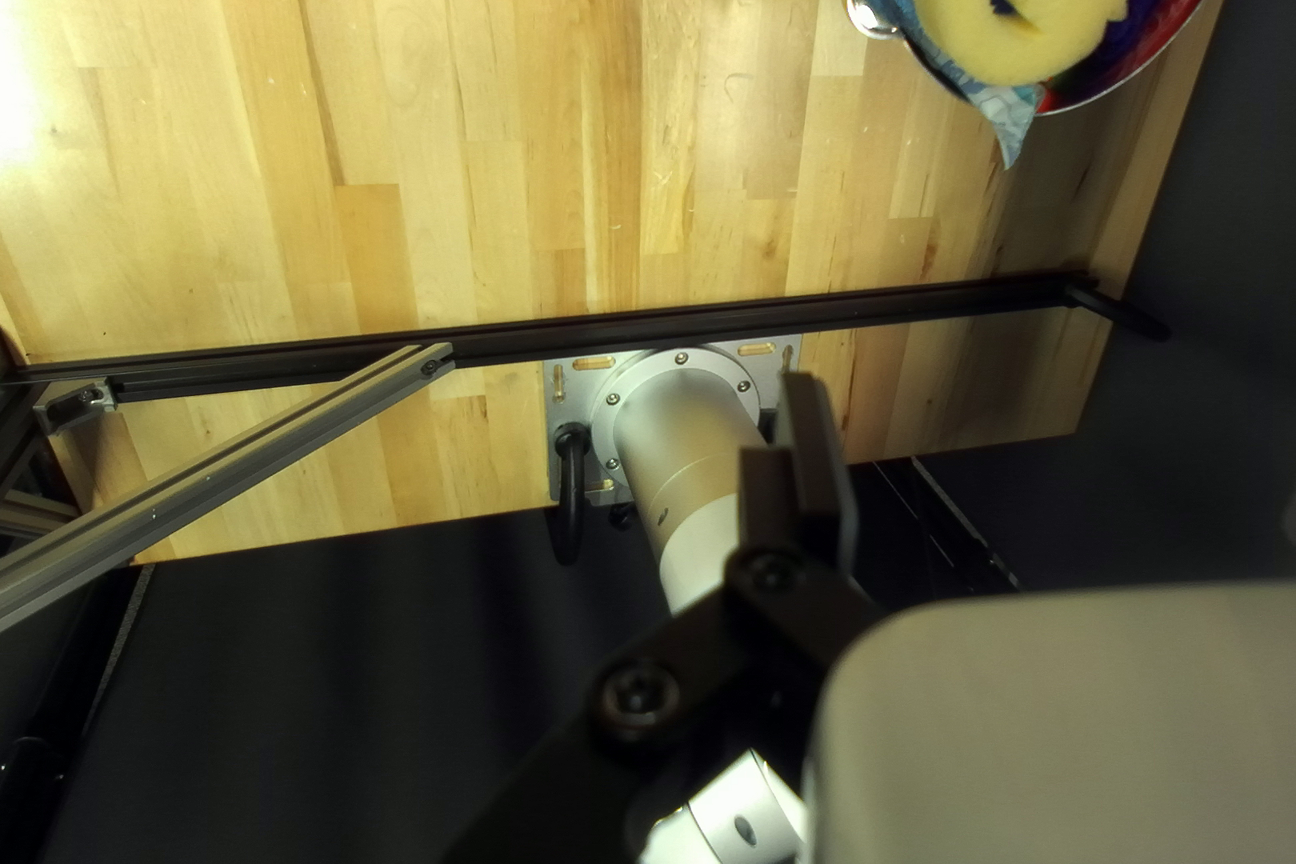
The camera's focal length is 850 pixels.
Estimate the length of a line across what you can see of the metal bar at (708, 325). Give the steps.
Physical size ≈ 64.3 cm
Endpoints: (110, 380), (1067, 293)
Size in pixels = √((1067 - 110)² + (380 - 293)²) = 961 px
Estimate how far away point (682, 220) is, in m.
0.55
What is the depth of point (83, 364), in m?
0.49
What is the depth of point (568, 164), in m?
0.51
